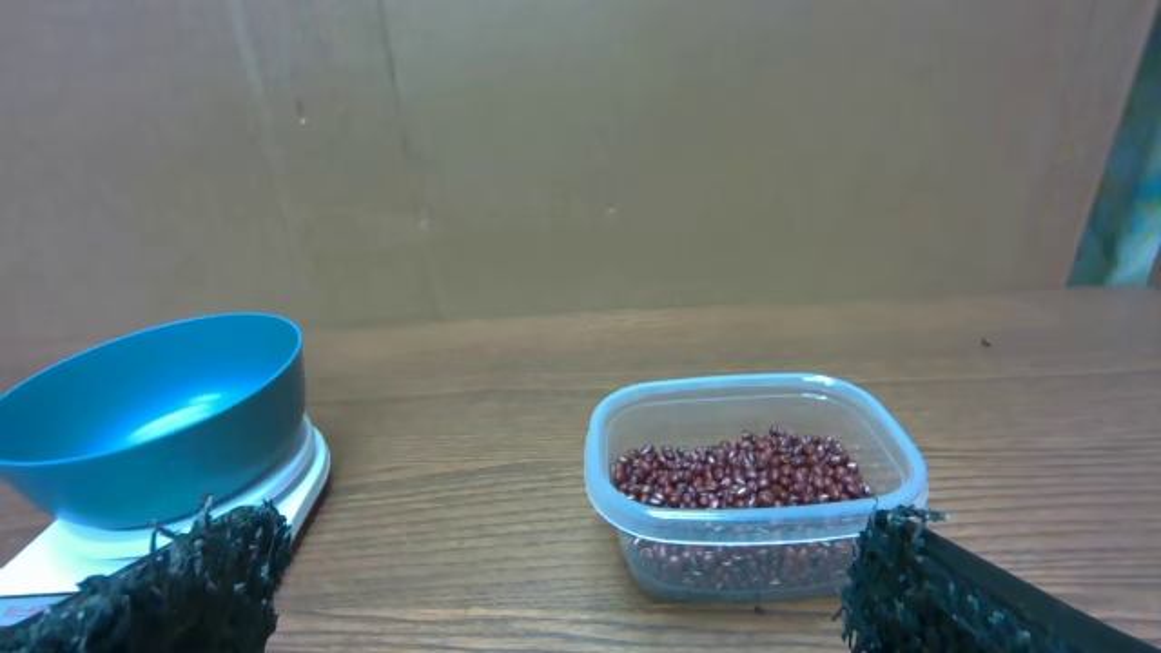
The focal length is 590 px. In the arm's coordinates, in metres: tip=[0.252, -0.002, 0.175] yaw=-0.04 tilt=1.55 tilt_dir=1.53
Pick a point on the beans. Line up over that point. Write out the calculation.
Beans: pixel (735, 474)
Where the gripper would land: below the image
Offset right in the image ≈ 0.076 m
Offset up in the image ≈ 0.179 m
Image right, in the arm's axes = (cos(yaw), sin(yaw)) = (cos(-0.04), sin(-0.04)) = (0.999, -0.040)
Image up, in the arm's axes = (-sin(yaw), cos(yaw)) = (0.040, 0.999)
Move = offset right * image right + offset up * image up = 0.076 * (0.999, -0.040) + 0.179 * (0.040, 0.999) = (0.083, 0.176) m
Target = tip + move = (0.252, -0.002) + (0.083, 0.176) = (0.335, 0.174) m
Length of the move = sqrt(0.083^2 + 0.176^2) = 0.195 m
Lined up already (within 0.02 m)? 0.195 >= 0.02, so no
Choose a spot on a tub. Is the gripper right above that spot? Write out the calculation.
Tub: pixel (748, 385)
Where the gripper would land: below the image
Offset right in the image ≈ 0.094 m
Offset up in the image ≈ 0.229 m
Image right, in the arm's axes = (cos(yaw), sin(yaw)) = (cos(-0.04), sin(-0.04)) = (0.999, -0.040)
Image up, in the arm's axes = (-sin(yaw), cos(yaw)) = (0.040, 0.999)
Move = offset right * image right + offset up * image up = 0.094 * (0.999, -0.040) + 0.229 * (0.040, 0.999) = (0.103, 0.225) m
Target = tip + move = (0.252, -0.002) + (0.103, 0.225) = (0.355, 0.223) m
Length of the move = sqrt(0.103^2 + 0.225^2) = 0.247 m
Lined up (within 0.02 m)? 0.247 >= 0.02, so no
